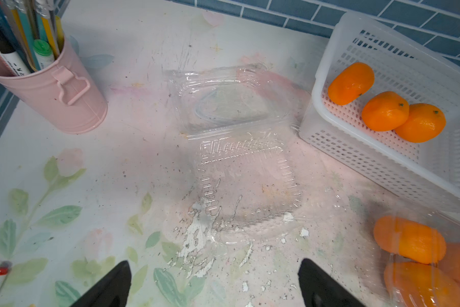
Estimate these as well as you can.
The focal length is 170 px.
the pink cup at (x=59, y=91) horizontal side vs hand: left
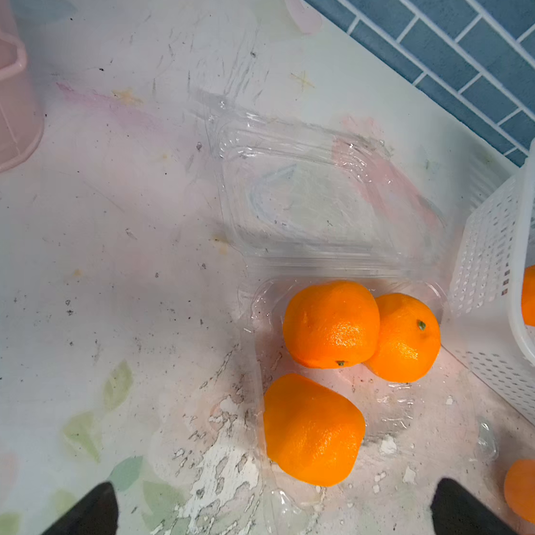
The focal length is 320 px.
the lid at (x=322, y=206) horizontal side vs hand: right
